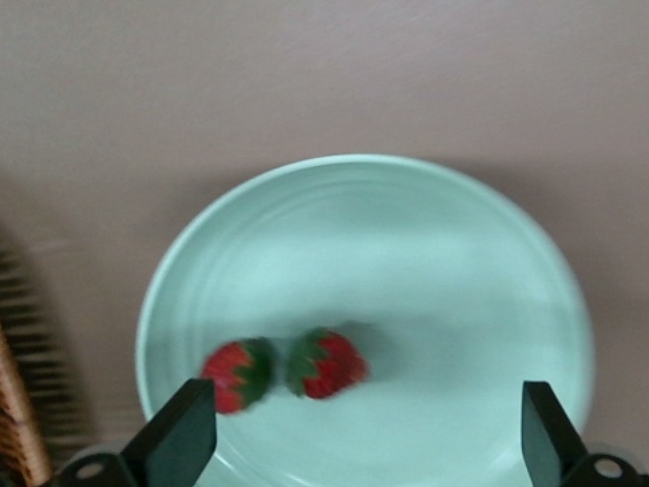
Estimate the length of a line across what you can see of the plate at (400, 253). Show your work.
Actual size: about 19.6 cm
Edges: (138, 333), (590, 333)
Size in the image = 590 - 138 = 452 px
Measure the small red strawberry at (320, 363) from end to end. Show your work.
Actual size: about 3.3 cm
Edges: (286, 380), (353, 347)
Size in the image = sqrt((353 - 286)^2 + (380 - 347)^2) = 75 px
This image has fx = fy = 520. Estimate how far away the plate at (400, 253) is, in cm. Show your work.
Depth = focal length * actual size / size in the image = 520 * 19.6 / 452 = 22.5 cm
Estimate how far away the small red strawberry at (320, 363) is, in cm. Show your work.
Depth = focal length * actual size / size in the image = 520 * 3.3 / 75 = 22.9 cm
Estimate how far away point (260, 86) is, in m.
0.23
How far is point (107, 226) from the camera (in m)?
0.24
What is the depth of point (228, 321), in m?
0.24
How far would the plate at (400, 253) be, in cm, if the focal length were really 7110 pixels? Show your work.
Depth = focal length * actual size / size in the image = 7110 * 19.6 / 452 = 308.3 cm
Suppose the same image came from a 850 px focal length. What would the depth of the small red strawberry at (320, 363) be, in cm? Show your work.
Depth = focal length * actual size / size in the image = 850 * 3.3 / 75 = 37.4 cm
